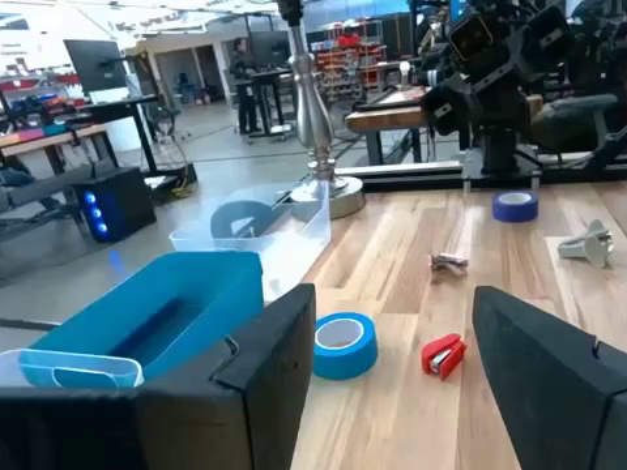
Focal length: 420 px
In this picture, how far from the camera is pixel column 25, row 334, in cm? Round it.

245 cm, roughly.

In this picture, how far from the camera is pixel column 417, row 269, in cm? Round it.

50 cm, roughly.

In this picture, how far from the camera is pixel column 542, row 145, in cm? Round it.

72 cm, roughly.

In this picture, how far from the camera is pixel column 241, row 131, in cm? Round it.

589 cm, roughly.

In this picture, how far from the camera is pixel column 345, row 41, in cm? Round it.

426 cm, roughly.

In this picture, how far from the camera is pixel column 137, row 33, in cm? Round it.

464 cm, roughly.

